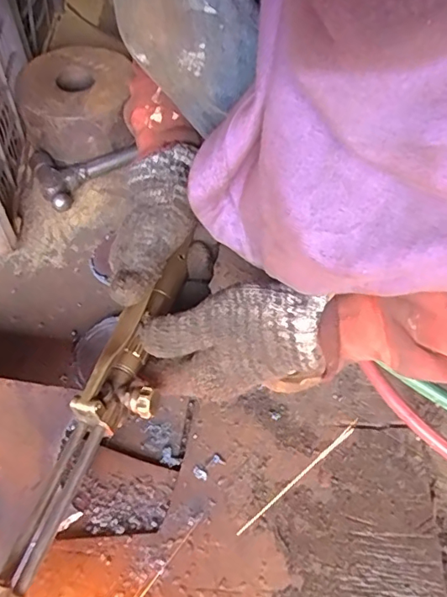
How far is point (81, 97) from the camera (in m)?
0.69
